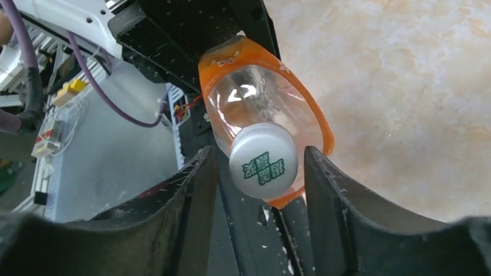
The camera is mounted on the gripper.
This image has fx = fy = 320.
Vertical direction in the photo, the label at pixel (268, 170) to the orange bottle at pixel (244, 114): up.
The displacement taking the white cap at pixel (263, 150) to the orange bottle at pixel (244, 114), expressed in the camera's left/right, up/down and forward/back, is 10 mm to the left, 15 mm up and 32 mm forward.
